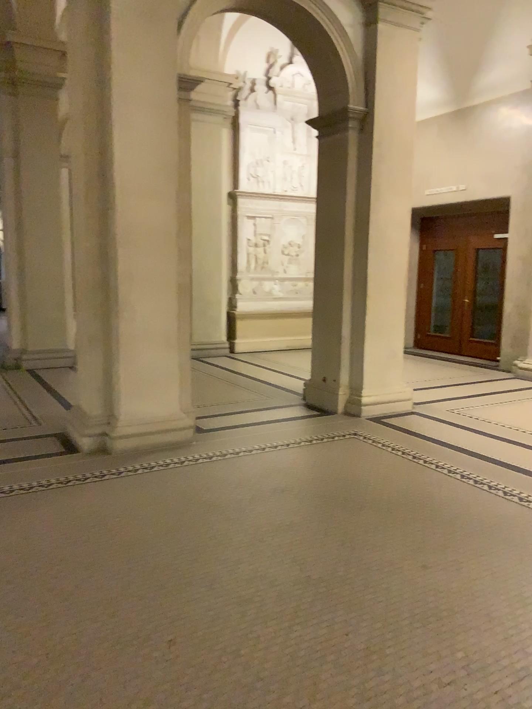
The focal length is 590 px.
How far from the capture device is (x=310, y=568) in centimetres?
304

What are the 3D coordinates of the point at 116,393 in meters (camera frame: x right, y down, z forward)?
(-1.25, 0.39, 4.96)

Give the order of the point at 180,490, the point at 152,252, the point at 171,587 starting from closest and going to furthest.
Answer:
1. the point at 171,587
2. the point at 180,490
3. the point at 152,252

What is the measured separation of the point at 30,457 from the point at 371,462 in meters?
2.70

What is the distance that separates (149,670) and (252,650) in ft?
1.34

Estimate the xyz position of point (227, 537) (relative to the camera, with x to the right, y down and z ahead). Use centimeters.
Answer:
(-22, 109, 337)

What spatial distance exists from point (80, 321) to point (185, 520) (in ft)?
7.17

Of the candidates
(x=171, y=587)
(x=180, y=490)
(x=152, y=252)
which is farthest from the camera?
(x=152, y=252)

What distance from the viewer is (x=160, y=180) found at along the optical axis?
4.84 m

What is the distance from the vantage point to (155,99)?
4.77 m

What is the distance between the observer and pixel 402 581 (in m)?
2.92

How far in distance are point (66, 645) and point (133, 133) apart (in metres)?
3.75

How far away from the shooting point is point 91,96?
186 inches

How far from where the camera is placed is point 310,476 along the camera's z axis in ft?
14.4

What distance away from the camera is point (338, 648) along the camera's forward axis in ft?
7.87

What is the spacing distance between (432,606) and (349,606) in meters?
0.38

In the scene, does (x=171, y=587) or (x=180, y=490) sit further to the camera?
(x=180, y=490)

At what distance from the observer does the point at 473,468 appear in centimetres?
454

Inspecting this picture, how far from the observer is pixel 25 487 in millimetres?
4090

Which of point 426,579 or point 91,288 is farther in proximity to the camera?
point 91,288

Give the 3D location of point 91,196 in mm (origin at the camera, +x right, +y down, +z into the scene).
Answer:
(-1424, -1233, 4844)

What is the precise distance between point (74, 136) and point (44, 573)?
3.39 metres
